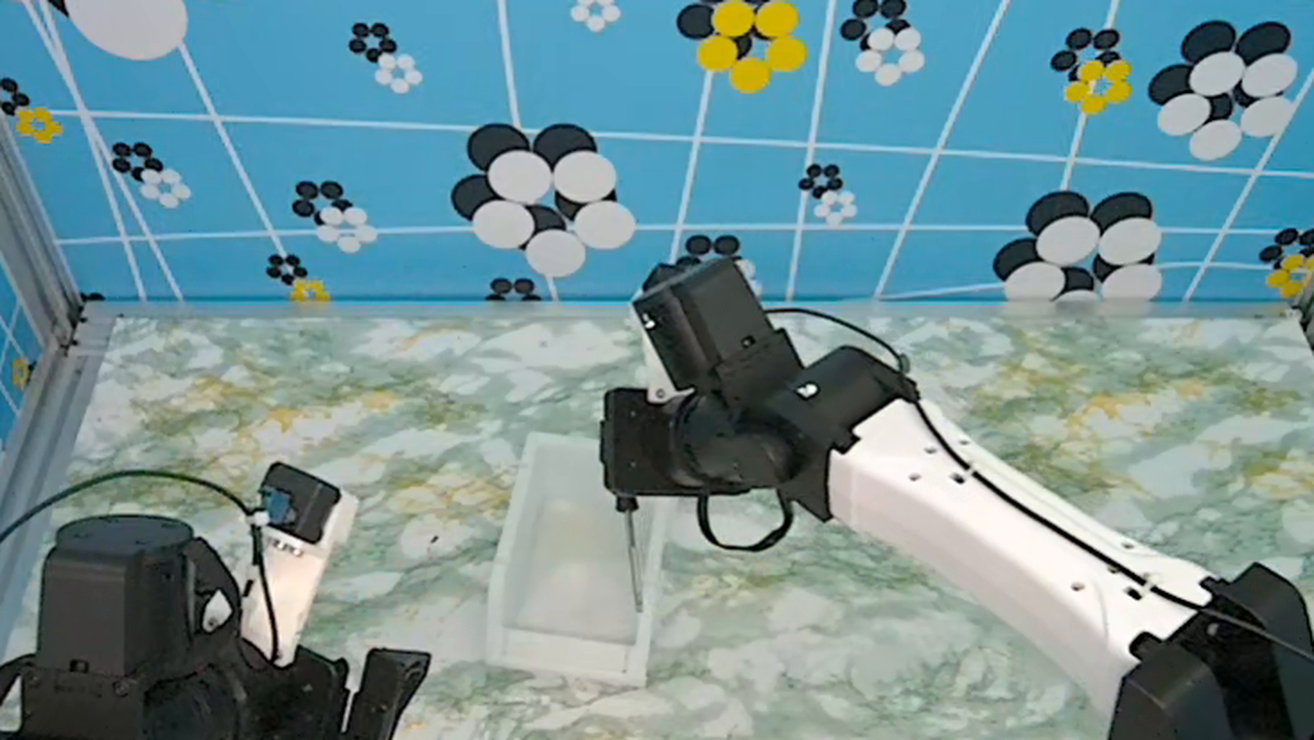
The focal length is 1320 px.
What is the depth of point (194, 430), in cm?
114.3
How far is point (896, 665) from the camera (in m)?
0.995
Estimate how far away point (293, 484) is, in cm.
64.1
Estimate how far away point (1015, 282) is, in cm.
124.7
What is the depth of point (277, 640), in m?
0.654
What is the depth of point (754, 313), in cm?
72.4
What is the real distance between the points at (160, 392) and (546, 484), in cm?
38.6
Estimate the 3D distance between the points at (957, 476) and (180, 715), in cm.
37.2
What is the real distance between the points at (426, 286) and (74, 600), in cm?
75.0
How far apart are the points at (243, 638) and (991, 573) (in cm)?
35.9
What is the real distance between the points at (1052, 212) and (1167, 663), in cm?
74.0
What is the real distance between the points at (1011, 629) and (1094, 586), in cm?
46.8
